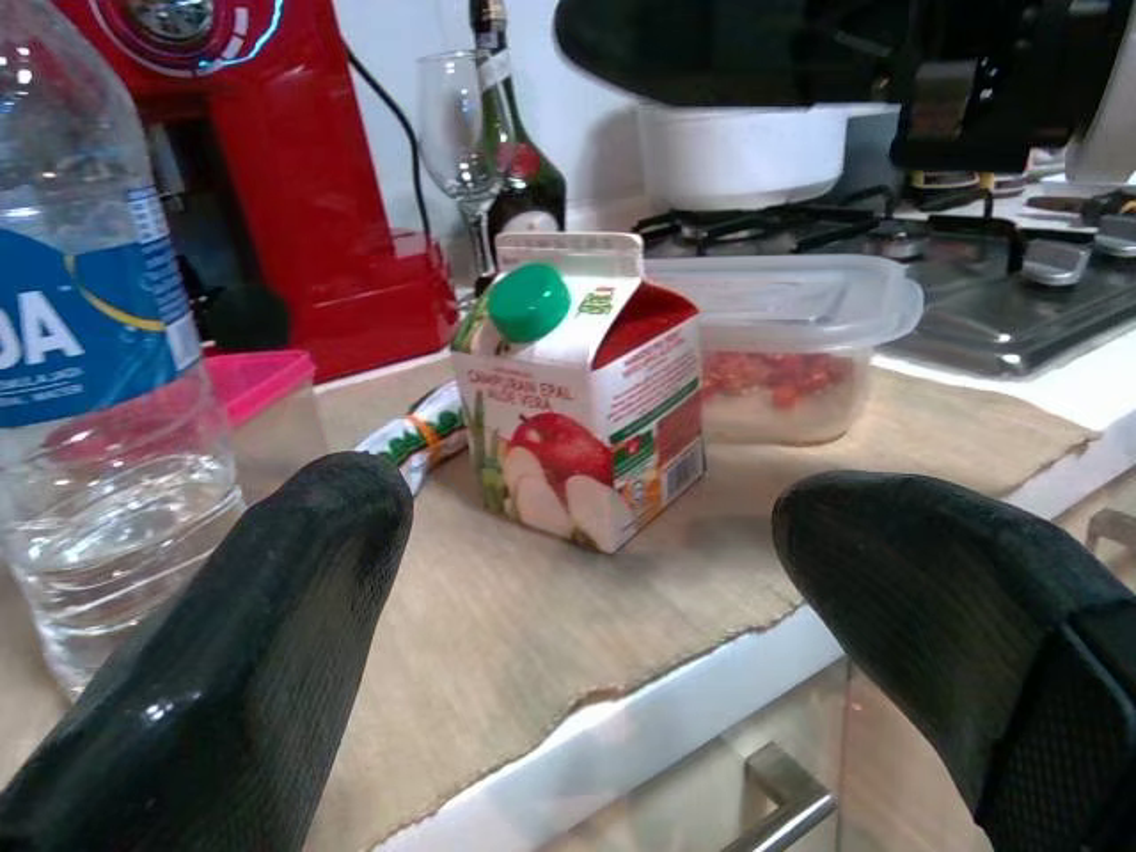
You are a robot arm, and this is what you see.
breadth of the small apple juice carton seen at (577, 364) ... 8.6 centimeters
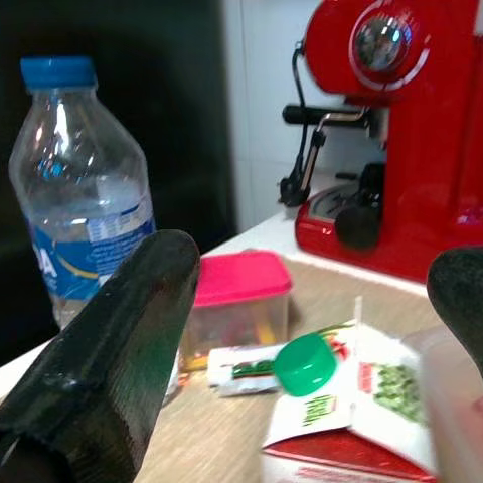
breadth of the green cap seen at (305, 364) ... 2.7 centimeters
